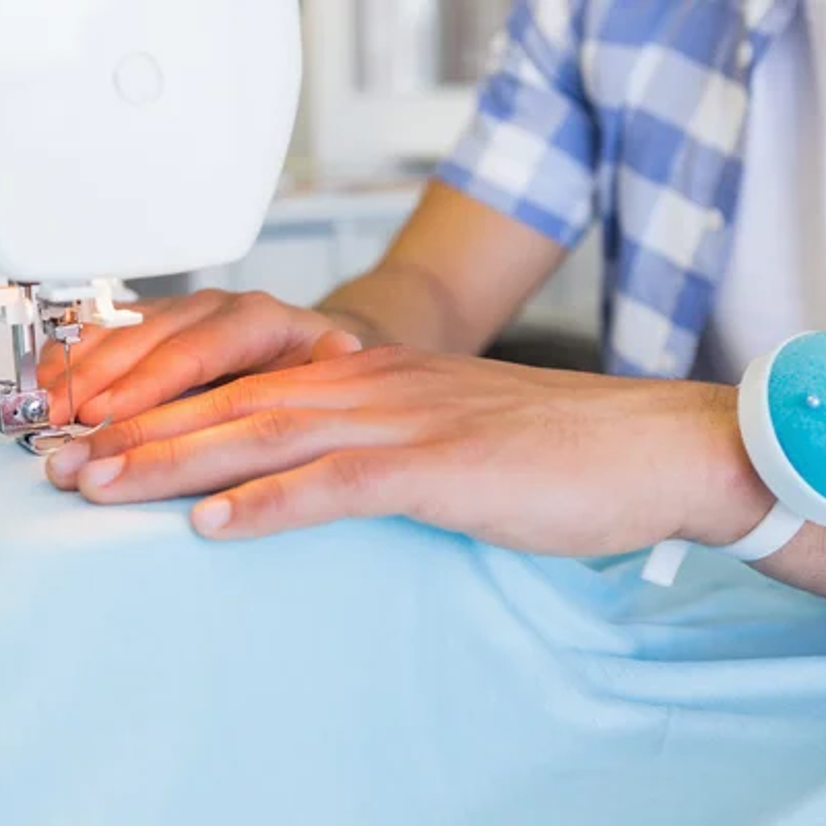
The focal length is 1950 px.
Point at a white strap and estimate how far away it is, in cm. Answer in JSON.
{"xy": [740, 550], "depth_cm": 55.9}
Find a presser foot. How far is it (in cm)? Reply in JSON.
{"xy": [56, 438], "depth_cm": 55.7}
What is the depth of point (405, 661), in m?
0.509
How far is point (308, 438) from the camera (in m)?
0.532
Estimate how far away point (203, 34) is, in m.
0.487
